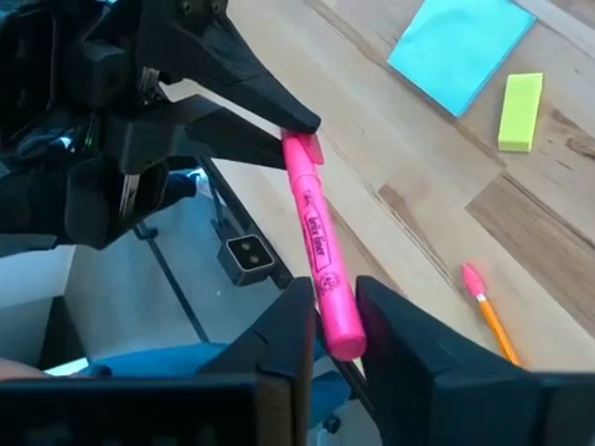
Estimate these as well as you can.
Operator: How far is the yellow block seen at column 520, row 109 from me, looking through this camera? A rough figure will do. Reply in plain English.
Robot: It's about 264 millimeters away.
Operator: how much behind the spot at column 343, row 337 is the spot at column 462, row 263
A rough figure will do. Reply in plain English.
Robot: Roughly 215 millimeters.
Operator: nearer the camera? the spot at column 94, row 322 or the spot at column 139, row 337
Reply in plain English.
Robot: The spot at column 139, row 337 is in front.
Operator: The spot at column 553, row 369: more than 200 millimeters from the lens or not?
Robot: yep
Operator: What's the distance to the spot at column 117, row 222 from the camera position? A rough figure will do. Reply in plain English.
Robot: Maybe 173 millimeters.
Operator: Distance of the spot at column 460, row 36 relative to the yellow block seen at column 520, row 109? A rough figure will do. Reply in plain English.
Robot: 70 millimeters or so.
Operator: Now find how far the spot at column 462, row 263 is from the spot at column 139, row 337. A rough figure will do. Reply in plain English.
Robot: 2841 millimeters
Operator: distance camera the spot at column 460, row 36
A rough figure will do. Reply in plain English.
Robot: 286 millimeters from the camera.
